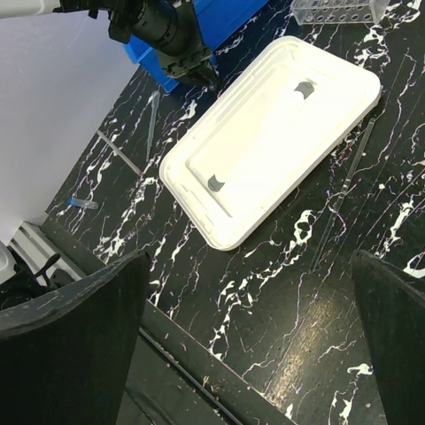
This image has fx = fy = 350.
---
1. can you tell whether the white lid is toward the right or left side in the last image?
right
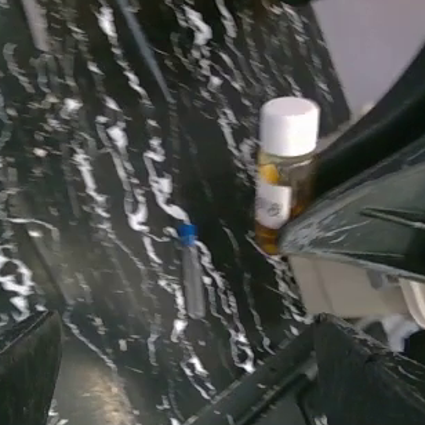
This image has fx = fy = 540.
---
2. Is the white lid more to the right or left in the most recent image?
right
